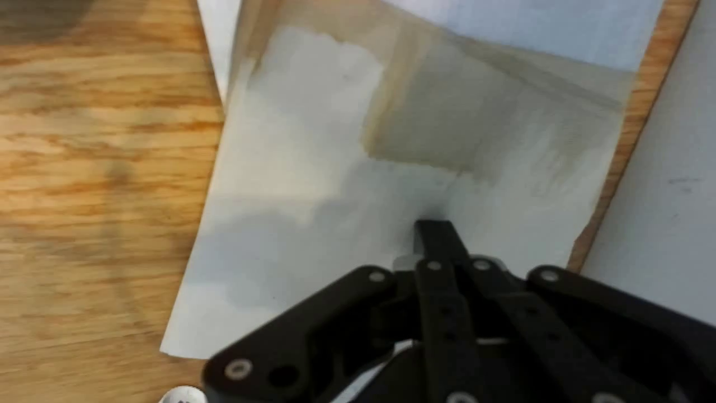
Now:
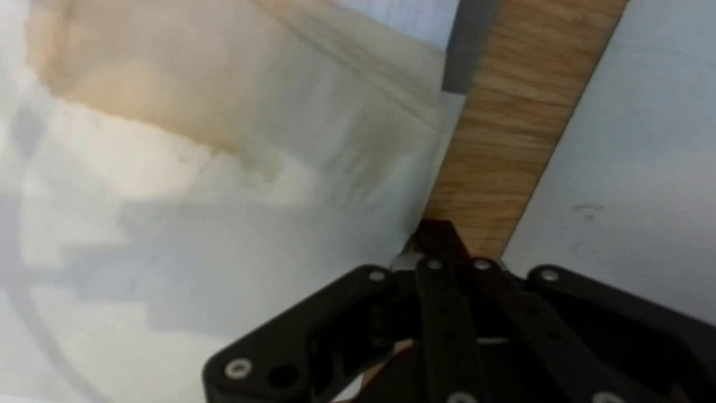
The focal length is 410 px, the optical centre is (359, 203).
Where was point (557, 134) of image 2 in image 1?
[644, 116]
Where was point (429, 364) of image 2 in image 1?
on the gripper
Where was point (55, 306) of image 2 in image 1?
[243, 317]
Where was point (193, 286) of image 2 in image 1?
hidden
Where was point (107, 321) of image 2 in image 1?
hidden
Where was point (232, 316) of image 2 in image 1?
hidden
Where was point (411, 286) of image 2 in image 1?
on the gripper
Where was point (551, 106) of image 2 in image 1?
[637, 93]
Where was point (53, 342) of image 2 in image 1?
hidden
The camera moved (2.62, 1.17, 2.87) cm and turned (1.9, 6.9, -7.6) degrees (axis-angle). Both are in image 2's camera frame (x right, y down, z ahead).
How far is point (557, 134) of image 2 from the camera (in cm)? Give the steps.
Match in image 1: (644, 116)
Lens distortion: small
Without the rotation = (644, 116) rotated by (-1.9, -6.9, 7.6) degrees = (582, 168)
Parallax in y = 168 − 134 = 34 px
Pixels from centre = 168 − 203 = -35 px
Depth = (focal length × move down − pixels from centre × move ahead) ÷ parallax = (410 × 1.17 − (-35) × 2.87) ÷ 34 = (479.7 − (-100.45)) ÷ 34 = 580.15 ÷ 34 = 17.1 cm
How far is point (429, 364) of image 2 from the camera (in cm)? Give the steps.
Match in image 1: it moves with the camera, so can't triangulate
Depth ≈ 7.7 cm
